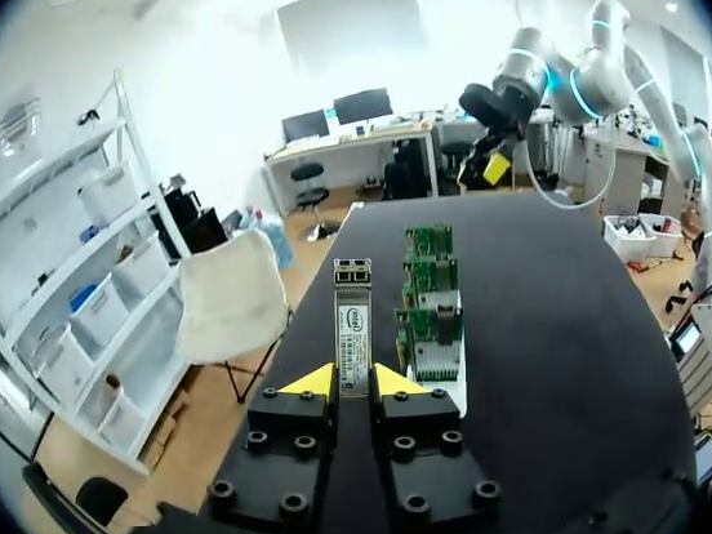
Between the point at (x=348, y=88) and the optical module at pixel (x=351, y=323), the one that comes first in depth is the optical module at pixel (x=351, y=323).
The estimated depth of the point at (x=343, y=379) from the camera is 0.3 feet.
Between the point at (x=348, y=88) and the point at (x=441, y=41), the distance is 3.9 feet.
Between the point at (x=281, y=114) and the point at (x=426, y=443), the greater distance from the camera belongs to the point at (x=281, y=114).
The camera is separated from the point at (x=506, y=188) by 8.0 feet.
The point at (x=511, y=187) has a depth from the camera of 7.9 feet.
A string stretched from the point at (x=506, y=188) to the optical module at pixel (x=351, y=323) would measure 9.6 feet.
